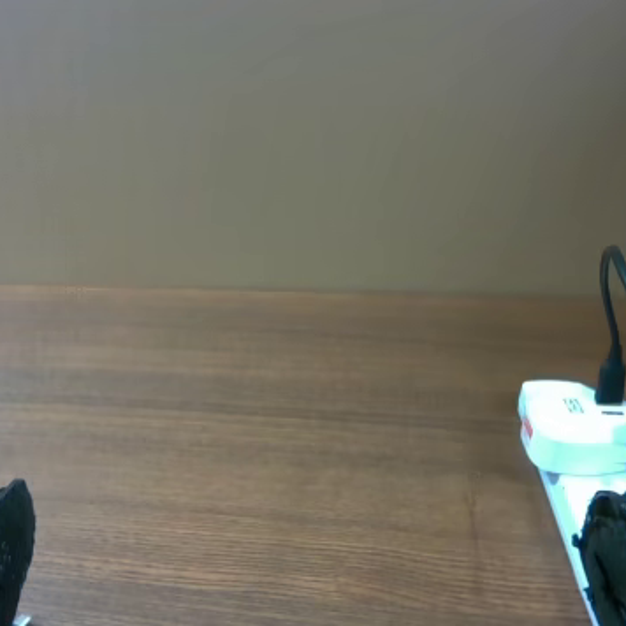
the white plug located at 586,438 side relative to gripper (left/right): right
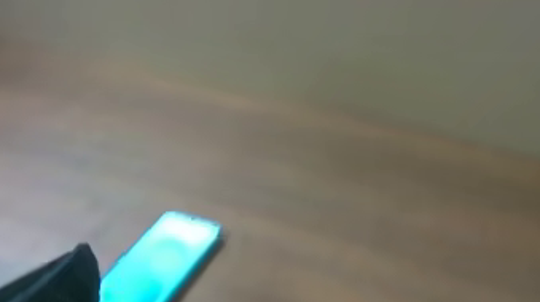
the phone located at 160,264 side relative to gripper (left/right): left
